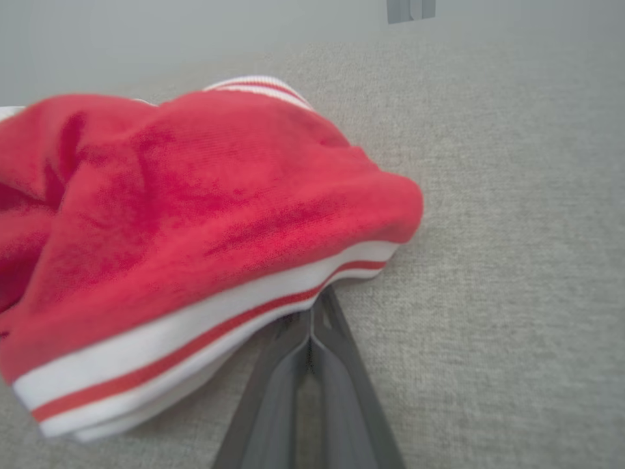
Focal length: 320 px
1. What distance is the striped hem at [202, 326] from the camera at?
6.8 cm.
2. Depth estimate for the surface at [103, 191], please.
6.5 cm.
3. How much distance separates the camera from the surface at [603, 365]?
7.2 cm.
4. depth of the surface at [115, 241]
6.6 cm.
